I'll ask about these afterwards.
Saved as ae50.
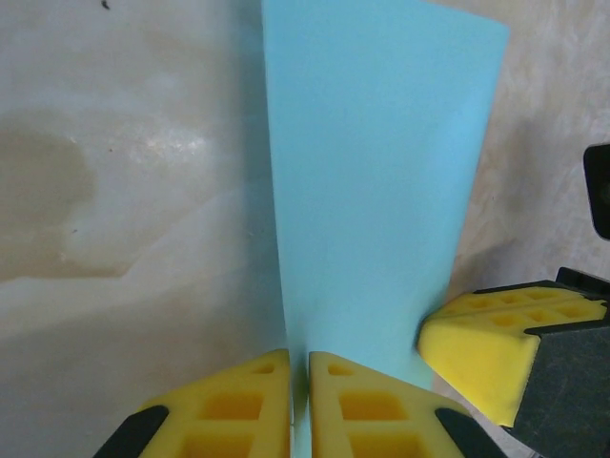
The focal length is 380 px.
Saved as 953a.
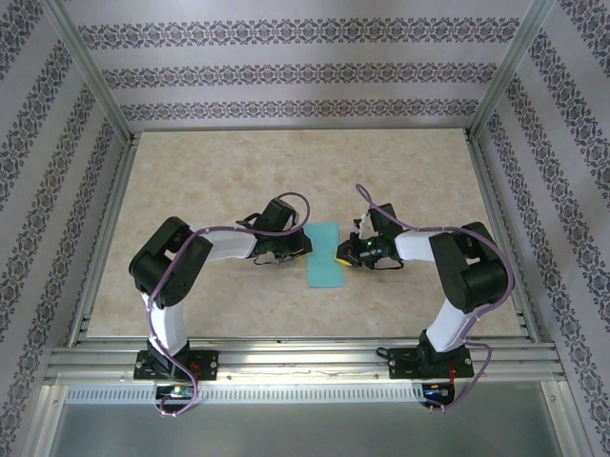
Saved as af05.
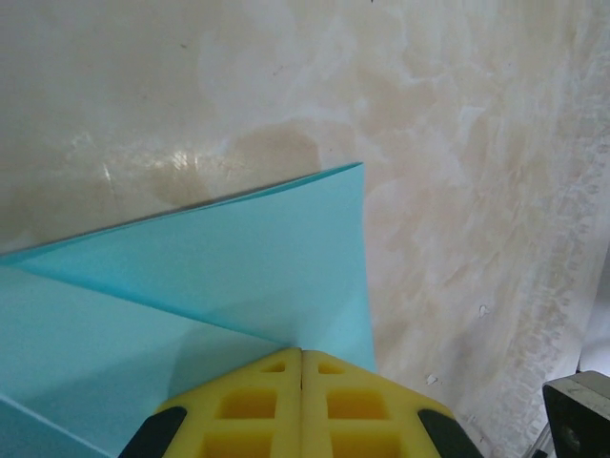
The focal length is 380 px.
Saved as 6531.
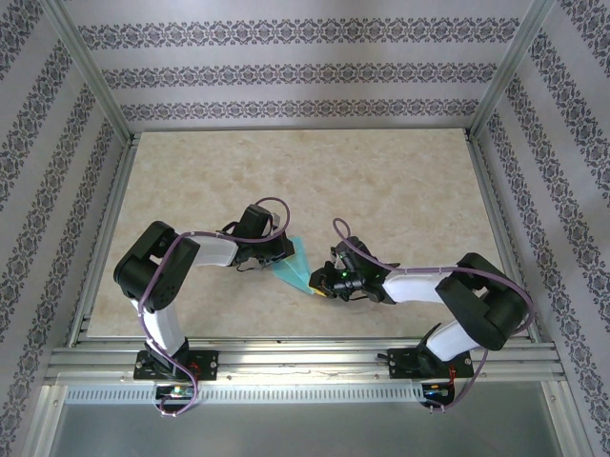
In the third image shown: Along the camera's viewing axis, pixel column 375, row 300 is 11.6 centimeters out.
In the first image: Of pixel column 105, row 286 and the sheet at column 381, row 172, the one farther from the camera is the sheet at column 381, row 172.
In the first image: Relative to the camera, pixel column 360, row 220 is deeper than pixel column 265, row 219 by 2.1 centimeters.
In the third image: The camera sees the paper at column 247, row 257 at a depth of 7.7 centimeters.
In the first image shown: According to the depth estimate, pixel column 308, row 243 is 9.7 centimeters from the camera.
